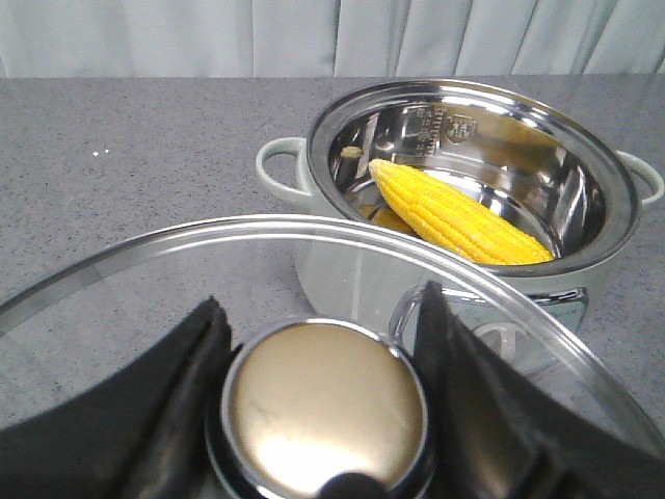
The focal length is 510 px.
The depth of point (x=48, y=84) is 66.9 cm.
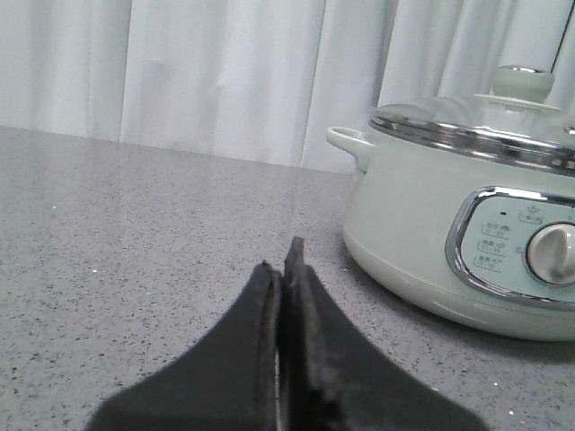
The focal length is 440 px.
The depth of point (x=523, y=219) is 27.9 cm.
